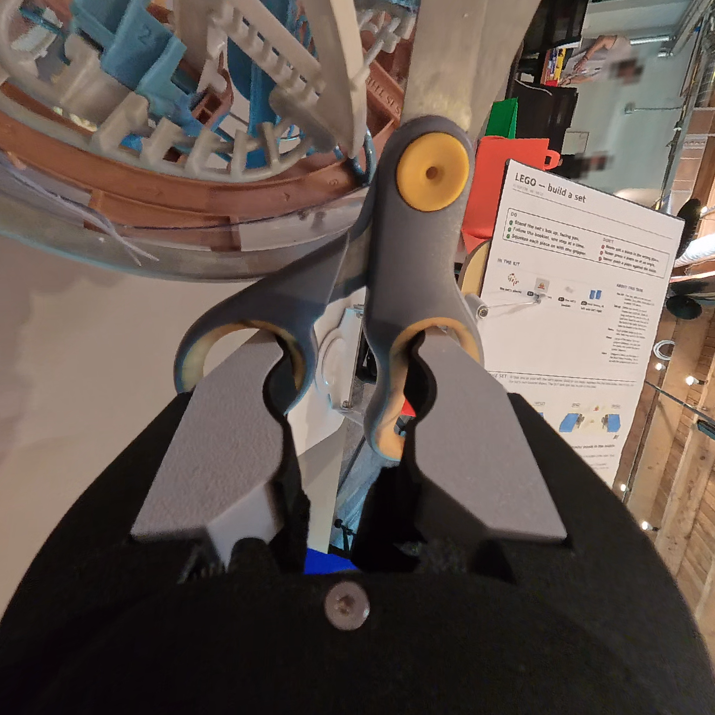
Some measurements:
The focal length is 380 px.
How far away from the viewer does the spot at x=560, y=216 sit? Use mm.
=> around 385 mm
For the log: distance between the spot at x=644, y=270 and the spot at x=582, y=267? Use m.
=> around 0.103 m
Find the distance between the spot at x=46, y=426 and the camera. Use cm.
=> around 19.4 cm
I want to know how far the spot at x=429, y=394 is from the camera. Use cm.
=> around 9.4 cm
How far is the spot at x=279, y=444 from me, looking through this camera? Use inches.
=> around 3.1 in
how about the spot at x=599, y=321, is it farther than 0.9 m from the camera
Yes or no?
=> no
